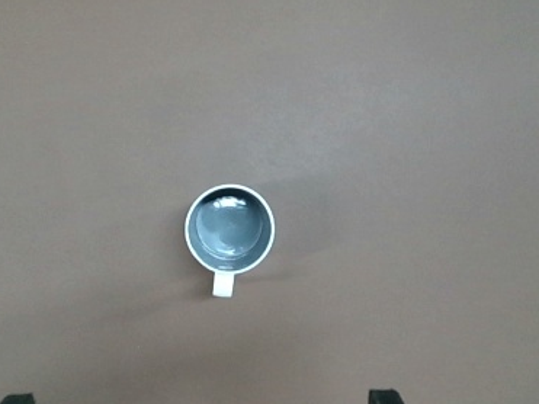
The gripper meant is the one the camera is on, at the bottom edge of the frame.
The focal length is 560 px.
Is the cup near (x=228, y=223) left or right of the gripper, and by how much? Reply in plain English.
With respect to the gripper tips, the lateral displacement of the cup near (x=228, y=223) is 0.3 centimetres to the right.
Measured only along the gripper's pointing direction, how far away from the fingertips is the cup near (x=228, y=223)? Reply in plain English.
Projected onto the approach axis, the distance from the fingertips to the cup near (x=228, y=223) comes to 41.6 centimetres.
